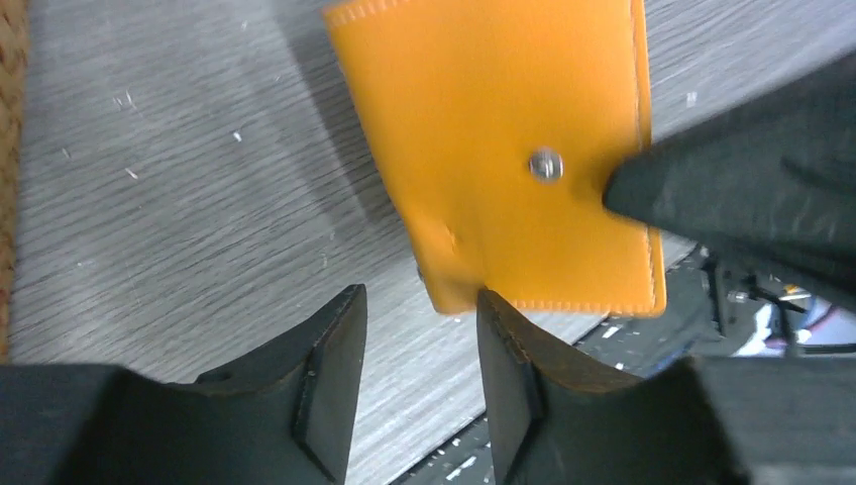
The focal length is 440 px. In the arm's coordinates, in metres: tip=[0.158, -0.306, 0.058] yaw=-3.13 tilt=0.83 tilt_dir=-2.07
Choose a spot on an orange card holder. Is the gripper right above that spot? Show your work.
Orange card holder: pixel (501, 90)
Going straight down, the gripper lands at: (373, 271)
Error right in the image ≈ 0.004 m
Error up in the image ≈ 0.062 m
Image right, in the arm's axes = (cos(yaw), sin(yaw)) = (cos(-3.13), sin(-3.13)) = (-1.000, -0.012)
Image up, in the arm's axes = (-sin(yaw), cos(yaw)) = (0.012, -1.000)
Move = error right × image right + error up × image up = 0.004 × (-1.000, -0.012) + 0.062 × (0.012, -1.000) = (-0.003, -0.062) m
Goal = tip + move = (0.158, -0.306) + (-0.003, -0.062) = (0.155, -0.368) m
Distance to move = √((-0.003)² + (-0.062)²) = 0.062 m
Lined up (within 0.02 m)? 0.062 ≥ 0.02, so no
